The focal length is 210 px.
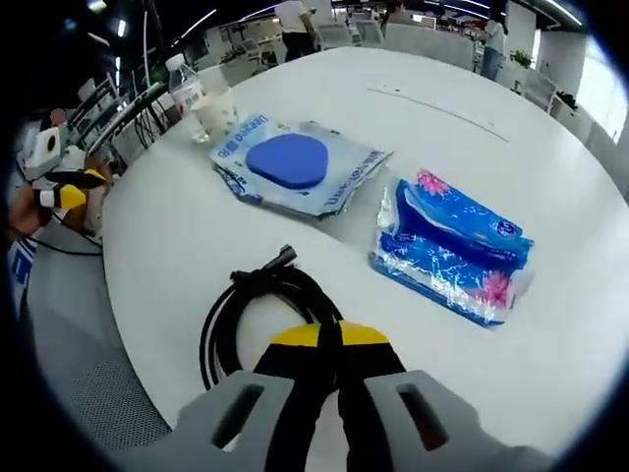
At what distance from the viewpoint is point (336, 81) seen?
383 millimetres

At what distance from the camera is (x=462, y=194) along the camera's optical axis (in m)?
0.171

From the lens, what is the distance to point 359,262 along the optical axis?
15.5cm

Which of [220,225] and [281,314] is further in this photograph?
[220,225]

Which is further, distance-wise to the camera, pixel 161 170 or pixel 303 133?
pixel 161 170

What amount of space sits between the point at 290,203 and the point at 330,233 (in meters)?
0.048

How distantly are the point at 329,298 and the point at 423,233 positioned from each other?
85 millimetres

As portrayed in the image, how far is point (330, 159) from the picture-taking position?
210 mm

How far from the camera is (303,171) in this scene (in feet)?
0.665

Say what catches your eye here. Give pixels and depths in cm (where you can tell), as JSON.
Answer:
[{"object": "black cable", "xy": [246, 311]}, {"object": "tissue pack", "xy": [453, 252], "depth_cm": 13.8}, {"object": "blue pad packet", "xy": [295, 162], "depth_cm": 21.0}, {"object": "bottle", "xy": [187, 87], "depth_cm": 21.5}]

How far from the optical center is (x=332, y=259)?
159mm

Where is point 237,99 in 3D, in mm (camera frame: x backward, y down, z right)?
(-410, -325, -215)

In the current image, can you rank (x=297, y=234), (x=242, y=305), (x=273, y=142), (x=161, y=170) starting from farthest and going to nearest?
(x=161, y=170) → (x=273, y=142) → (x=297, y=234) → (x=242, y=305)

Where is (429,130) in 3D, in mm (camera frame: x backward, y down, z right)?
(-241, -141, 149)

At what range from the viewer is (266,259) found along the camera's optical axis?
16.6 centimetres

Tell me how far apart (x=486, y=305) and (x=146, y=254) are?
355mm

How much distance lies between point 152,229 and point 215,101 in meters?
0.190

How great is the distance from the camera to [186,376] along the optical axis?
11.3 cm
